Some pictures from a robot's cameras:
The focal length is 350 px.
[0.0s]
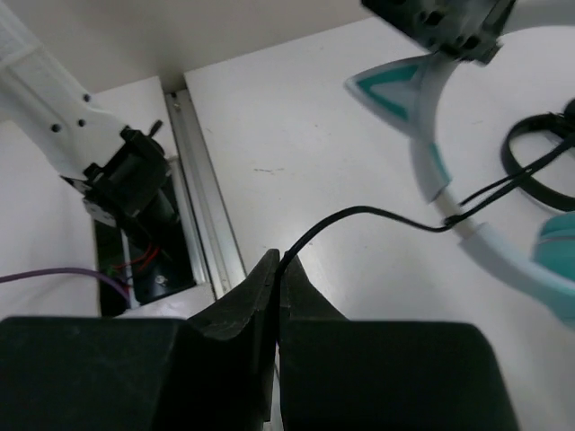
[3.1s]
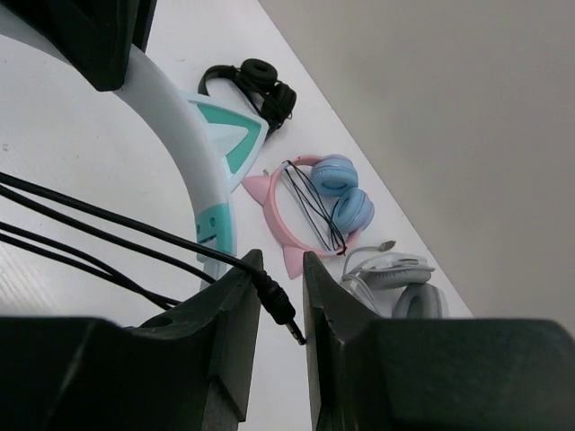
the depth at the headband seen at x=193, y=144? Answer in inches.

around 6.0 inches

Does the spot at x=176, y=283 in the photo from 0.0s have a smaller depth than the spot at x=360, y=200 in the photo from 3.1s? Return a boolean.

true

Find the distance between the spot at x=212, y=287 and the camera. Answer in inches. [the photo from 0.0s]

around 15.9 inches

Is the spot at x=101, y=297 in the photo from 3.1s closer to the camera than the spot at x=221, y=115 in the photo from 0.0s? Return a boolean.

true

